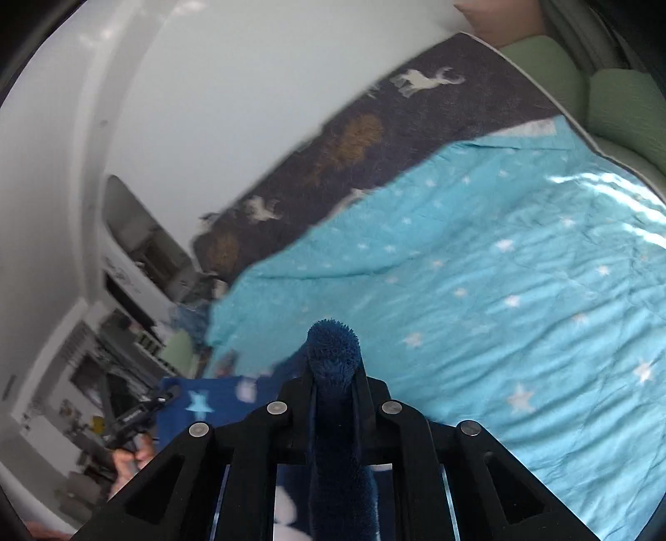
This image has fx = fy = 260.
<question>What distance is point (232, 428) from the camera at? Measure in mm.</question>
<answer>71</answer>
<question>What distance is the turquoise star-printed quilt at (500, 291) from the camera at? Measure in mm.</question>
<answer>260</answer>
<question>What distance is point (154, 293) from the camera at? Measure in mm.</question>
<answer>2462</answer>
